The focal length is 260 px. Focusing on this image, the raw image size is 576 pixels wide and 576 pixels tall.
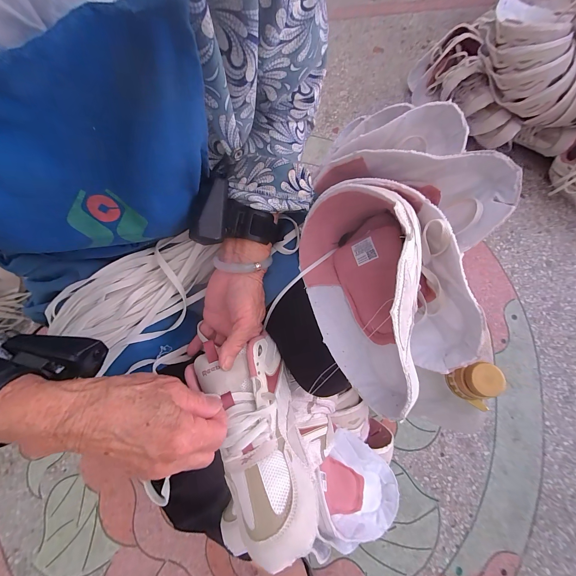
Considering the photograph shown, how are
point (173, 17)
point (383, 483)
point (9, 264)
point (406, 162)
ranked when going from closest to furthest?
point (173, 17)
point (406, 162)
point (9, 264)
point (383, 483)

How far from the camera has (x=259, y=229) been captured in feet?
0.974

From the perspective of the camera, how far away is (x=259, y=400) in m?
0.276

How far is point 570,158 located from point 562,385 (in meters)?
0.619

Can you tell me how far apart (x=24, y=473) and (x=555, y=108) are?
1.511 metres

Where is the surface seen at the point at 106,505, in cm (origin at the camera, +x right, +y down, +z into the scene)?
(-40.3, 48.5, 59.5)

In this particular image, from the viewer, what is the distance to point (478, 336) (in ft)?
0.818

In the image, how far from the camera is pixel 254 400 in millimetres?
276

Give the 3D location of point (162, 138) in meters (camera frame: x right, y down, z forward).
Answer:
(-0.093, -0.111, 0.199)

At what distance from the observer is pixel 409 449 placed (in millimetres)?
597

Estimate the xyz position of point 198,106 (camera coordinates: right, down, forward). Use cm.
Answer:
(-6.4, -13.1, 19.4)

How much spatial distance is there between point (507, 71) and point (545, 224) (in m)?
0.417

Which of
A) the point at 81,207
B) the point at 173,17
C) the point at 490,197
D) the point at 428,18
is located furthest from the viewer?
the point at 428,18

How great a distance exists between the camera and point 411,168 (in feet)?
0.961

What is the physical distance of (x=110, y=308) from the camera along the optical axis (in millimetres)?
311

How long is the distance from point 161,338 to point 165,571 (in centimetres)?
59.8

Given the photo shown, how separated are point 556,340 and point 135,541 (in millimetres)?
1095

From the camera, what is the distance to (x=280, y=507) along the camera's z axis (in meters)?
0.221

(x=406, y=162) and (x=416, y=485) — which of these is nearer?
(x=406, y=162)

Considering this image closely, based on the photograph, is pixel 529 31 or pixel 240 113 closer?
pixel 240 113

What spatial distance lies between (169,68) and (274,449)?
30.9 cm

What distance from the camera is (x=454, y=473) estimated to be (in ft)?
1.907

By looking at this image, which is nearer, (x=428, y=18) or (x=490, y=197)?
(x=490, y=197)
